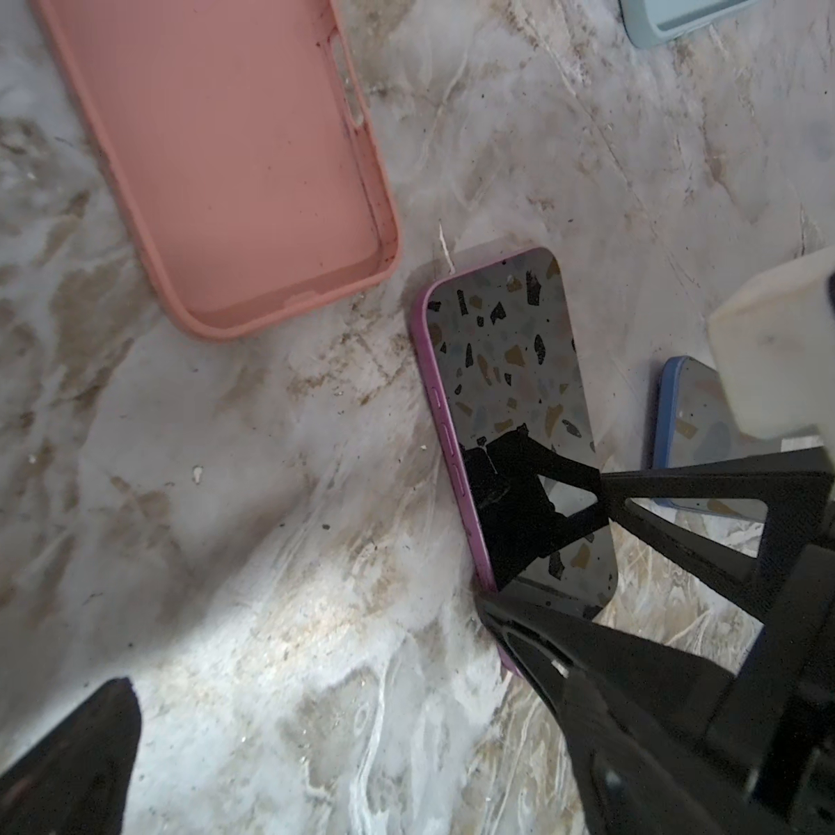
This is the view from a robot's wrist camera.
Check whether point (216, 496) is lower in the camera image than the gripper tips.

No.

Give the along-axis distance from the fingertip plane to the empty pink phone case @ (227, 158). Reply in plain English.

In the gripper's forward direction, the gap from the tips to the empty pink phone case @ (227, 158) measures 84 mm.

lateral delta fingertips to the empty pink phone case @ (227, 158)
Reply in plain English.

The left-right offset of the empty pink phone case @ (227, 158) with respect to the end effector is 32 mm left.

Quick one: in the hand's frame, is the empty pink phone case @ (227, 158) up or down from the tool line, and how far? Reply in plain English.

Measured in the wrist cam image, the empty pink phone case @ (227, 158)'s vertical distance from the end effector's aim line is 94 mm up.

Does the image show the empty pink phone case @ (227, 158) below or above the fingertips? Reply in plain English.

The empty pink phone case @ (227, 158) appears above the fingertips in the image.

